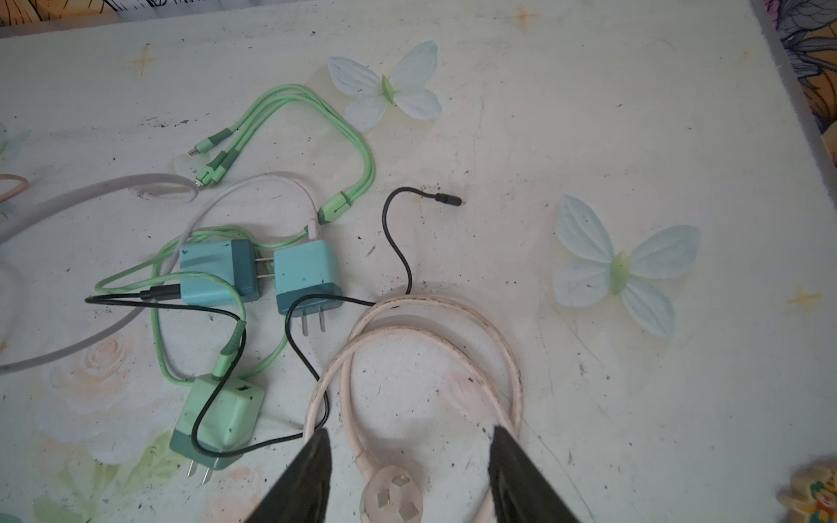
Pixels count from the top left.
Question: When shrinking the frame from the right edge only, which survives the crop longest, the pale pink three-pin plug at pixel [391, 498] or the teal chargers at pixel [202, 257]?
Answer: the teal chargers

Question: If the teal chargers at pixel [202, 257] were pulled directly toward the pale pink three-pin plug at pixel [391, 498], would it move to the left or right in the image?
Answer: right

